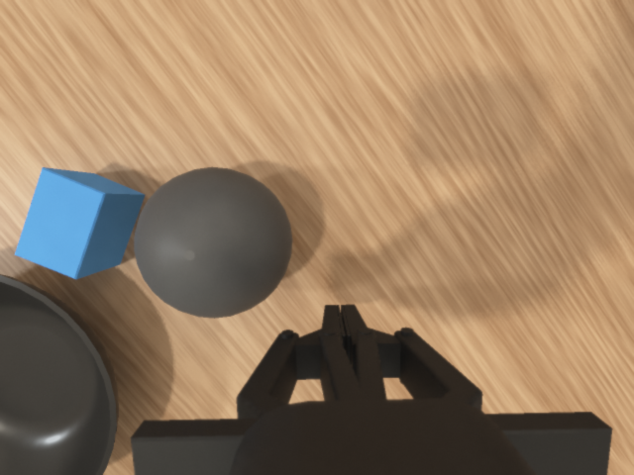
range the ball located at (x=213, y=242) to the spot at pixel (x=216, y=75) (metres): 0.105
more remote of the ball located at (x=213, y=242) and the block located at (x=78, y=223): block
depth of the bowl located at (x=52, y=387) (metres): 0.183
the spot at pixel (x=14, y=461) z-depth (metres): 0.180
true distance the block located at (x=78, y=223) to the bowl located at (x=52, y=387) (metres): 0.112
